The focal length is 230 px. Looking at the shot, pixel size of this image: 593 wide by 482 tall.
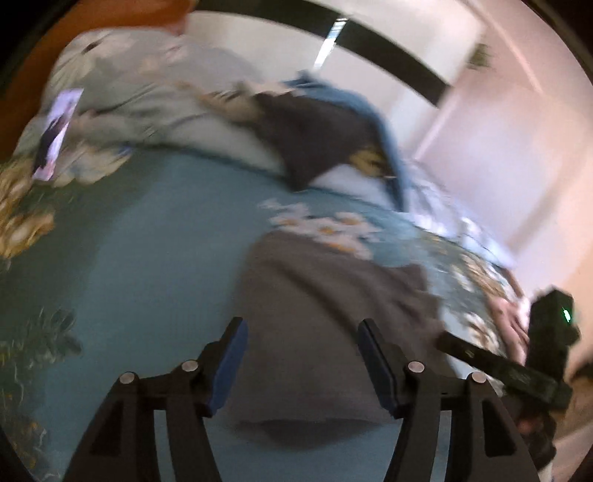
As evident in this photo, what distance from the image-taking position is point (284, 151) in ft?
1.163

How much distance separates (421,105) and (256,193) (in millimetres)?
1876

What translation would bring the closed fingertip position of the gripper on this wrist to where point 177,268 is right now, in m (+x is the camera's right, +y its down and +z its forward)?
(-0.125, -0.027, 0.080)

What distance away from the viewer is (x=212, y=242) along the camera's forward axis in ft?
0.830

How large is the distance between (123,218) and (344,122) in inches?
16.69

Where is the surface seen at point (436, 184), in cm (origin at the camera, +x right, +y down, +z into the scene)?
(77.3, -43.2, 107.8)

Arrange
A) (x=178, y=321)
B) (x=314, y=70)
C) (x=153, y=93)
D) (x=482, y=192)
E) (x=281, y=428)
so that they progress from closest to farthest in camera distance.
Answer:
(x=281, y=428)
(x=178, y=321)
(x=153, y=93)
(x=314, y=70)
(x=482, y=192)

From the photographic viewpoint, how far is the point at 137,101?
0.276m

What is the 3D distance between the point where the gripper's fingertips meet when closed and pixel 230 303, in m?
0.106

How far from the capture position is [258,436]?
0.448 ft

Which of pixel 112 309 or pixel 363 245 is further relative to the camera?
pixel 363 245

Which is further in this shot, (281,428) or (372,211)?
(372,211)

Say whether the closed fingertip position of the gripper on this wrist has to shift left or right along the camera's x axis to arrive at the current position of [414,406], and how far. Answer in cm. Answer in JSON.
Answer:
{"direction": "right", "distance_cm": 3.6}

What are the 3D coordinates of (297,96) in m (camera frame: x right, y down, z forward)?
(-0.006, -0.299, 0.339)

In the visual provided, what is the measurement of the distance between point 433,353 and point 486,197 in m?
2.613

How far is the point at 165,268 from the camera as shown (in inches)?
8.02

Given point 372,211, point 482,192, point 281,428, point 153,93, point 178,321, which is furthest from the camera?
point 482,192

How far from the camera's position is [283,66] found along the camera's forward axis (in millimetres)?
1148

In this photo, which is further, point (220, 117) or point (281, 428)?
point (220, 117)

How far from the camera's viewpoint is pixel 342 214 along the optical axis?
0.421 metres

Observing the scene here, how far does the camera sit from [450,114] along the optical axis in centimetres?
222.0

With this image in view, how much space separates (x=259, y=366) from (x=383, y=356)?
10.5cm

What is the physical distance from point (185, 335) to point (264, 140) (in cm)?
36.1

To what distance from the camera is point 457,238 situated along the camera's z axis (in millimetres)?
600

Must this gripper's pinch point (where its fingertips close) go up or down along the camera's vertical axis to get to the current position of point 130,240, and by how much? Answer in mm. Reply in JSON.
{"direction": "up", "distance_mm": 57}

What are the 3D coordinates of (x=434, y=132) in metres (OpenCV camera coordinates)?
(1.994, -1.899, 2.548)

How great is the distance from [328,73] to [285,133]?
56.11 inches
